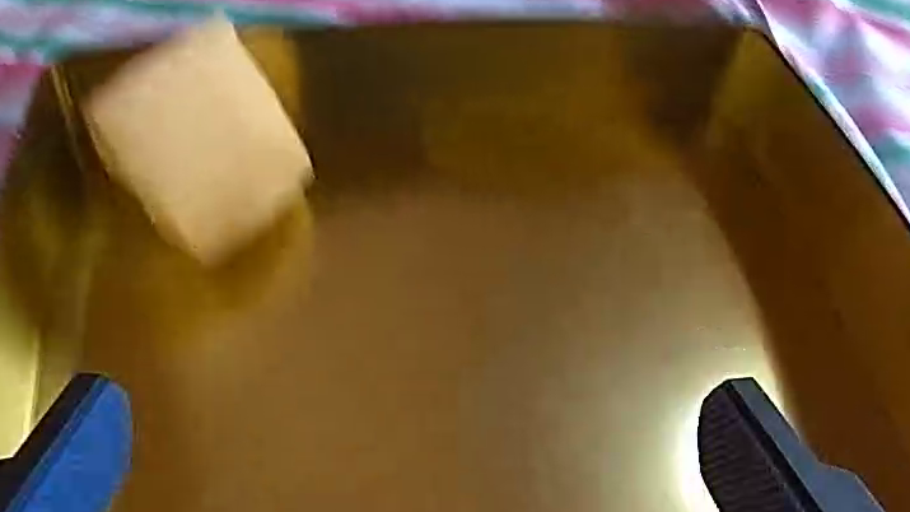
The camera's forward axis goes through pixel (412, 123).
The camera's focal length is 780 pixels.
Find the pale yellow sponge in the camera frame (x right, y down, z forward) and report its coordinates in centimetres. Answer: -5.8, -0.3, 21.4
